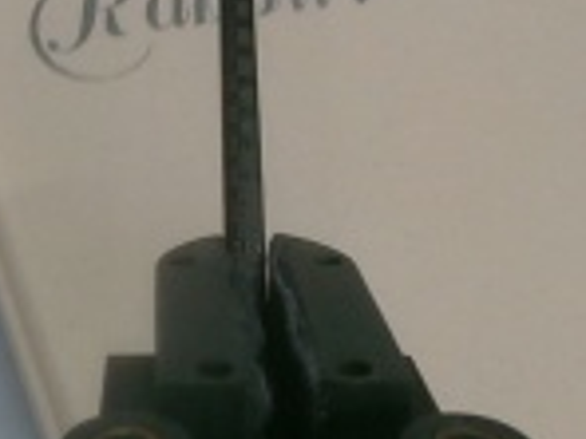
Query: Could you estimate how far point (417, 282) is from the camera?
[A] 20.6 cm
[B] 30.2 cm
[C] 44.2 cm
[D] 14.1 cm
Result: A
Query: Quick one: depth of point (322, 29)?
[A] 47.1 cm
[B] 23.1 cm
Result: B
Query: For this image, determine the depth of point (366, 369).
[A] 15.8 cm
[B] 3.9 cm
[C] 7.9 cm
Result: C
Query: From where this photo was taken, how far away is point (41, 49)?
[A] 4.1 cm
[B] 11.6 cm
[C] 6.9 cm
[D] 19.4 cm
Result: D
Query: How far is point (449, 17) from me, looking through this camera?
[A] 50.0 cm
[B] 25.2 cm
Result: B
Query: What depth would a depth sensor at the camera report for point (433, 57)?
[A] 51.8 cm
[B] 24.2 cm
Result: B
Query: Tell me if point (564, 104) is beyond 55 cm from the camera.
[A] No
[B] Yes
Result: A
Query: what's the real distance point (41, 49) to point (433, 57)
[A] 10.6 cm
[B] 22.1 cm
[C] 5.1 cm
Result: A
